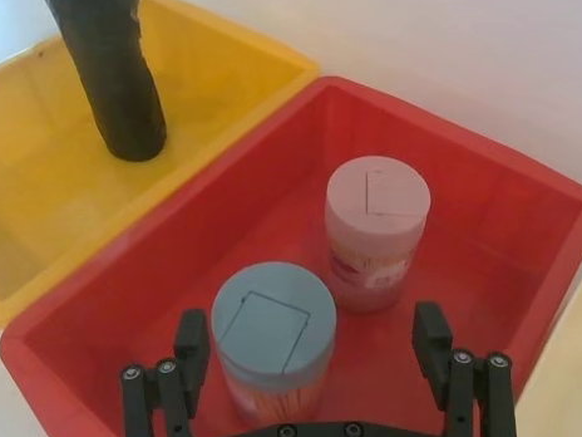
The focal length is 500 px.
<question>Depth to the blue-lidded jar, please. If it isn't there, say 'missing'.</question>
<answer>192 mm</answer>
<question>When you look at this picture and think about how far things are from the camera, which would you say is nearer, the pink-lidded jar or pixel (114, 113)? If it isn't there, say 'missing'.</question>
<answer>The pink-lidded jar</answer>
